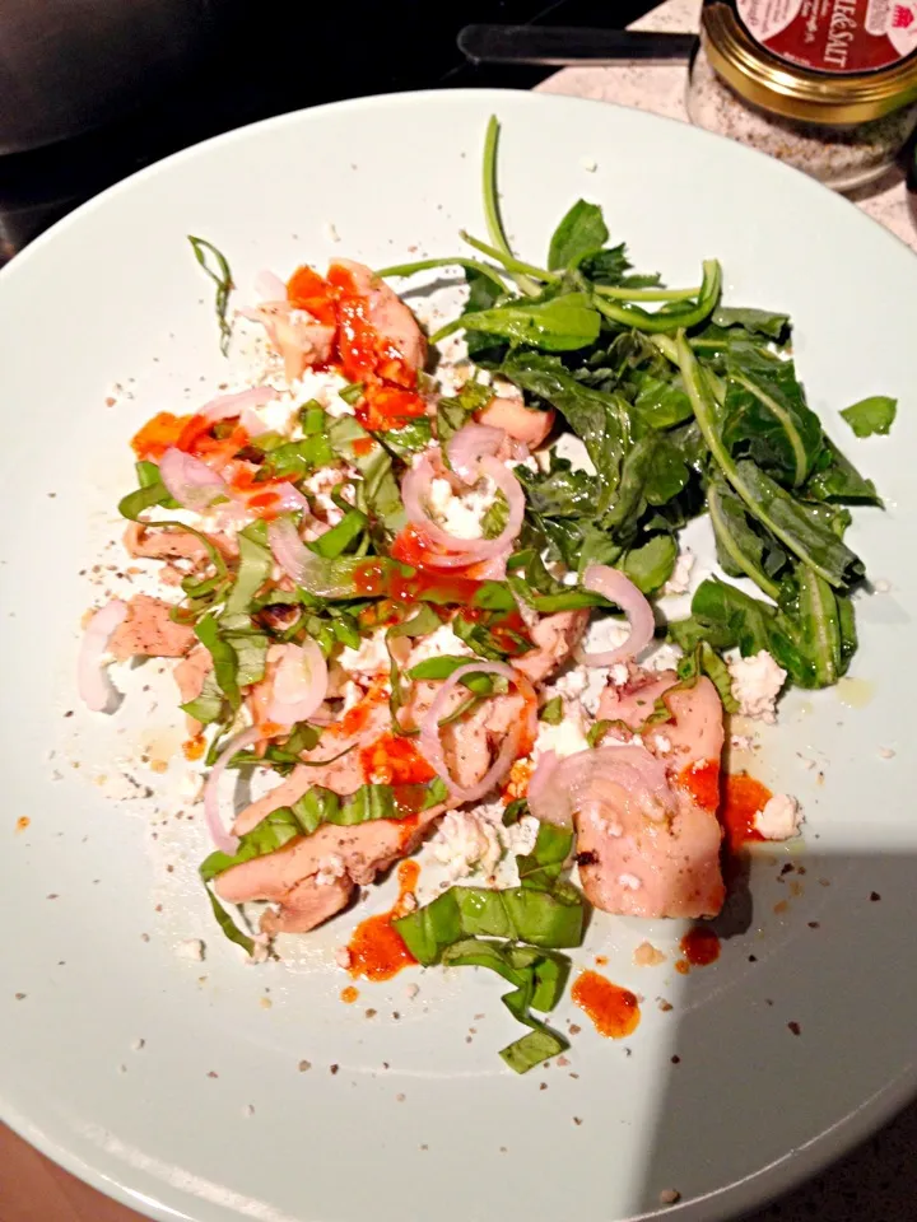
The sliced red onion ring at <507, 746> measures 1.0 inches across.
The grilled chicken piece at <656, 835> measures 1.4 inches across.
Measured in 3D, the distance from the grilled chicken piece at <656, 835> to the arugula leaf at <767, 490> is 3.8 inches.
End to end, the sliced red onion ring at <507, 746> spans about 1.4 inches.
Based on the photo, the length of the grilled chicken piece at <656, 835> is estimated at 2.3 inches.
